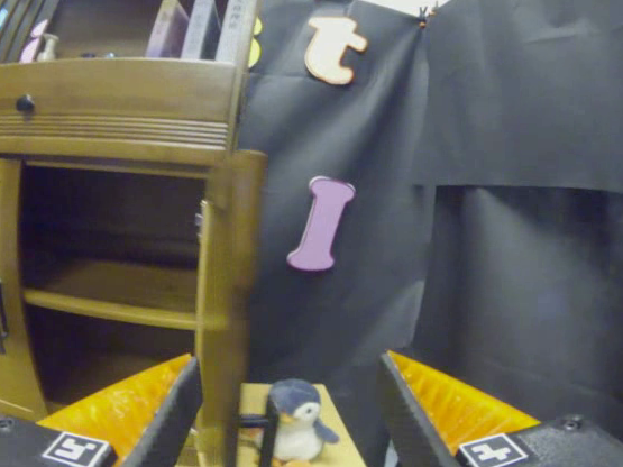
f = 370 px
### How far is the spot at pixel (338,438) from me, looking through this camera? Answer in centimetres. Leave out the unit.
55.0

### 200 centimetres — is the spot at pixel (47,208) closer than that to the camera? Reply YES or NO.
YES

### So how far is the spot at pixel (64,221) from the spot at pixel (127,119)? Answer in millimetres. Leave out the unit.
496

